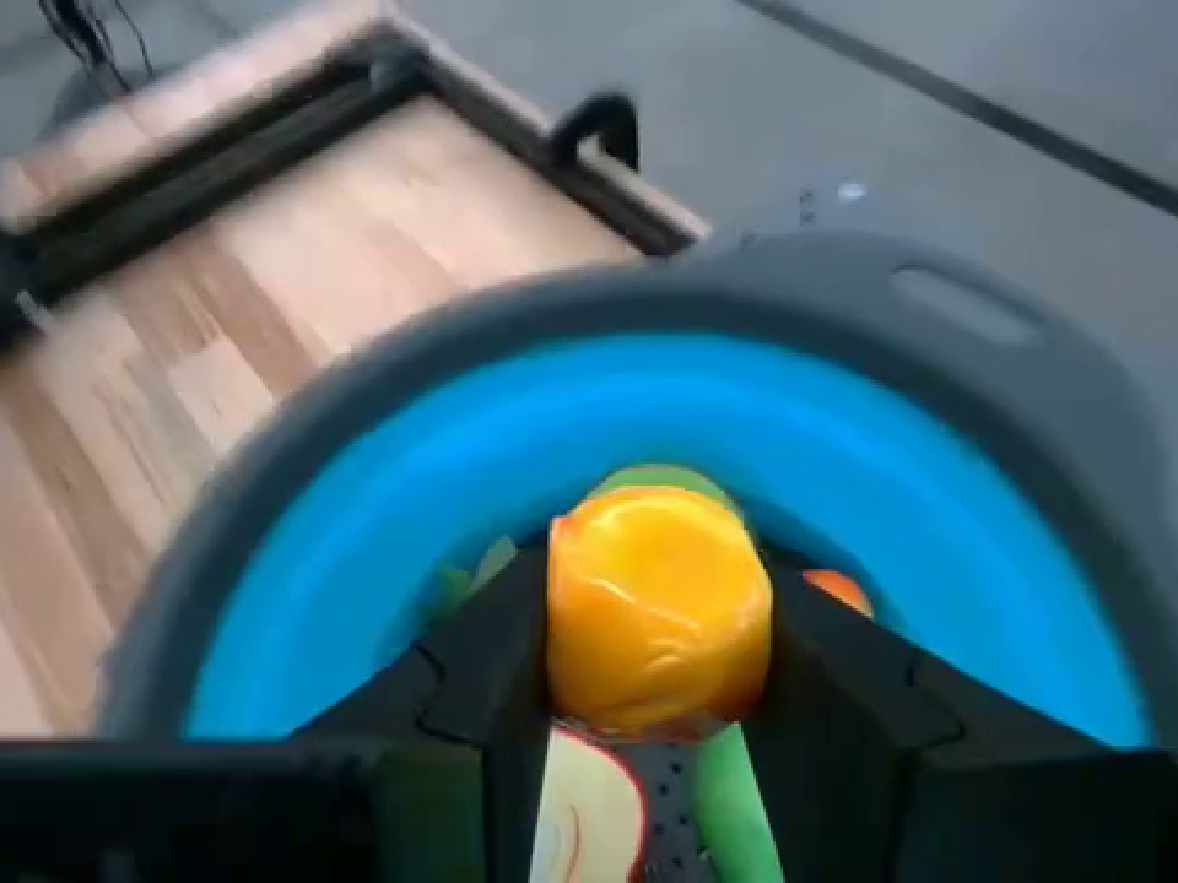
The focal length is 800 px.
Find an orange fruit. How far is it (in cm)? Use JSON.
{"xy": [656, 587], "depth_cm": 9.1}
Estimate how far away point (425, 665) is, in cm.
7.0
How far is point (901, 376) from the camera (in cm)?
18.0
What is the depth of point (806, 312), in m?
0.186
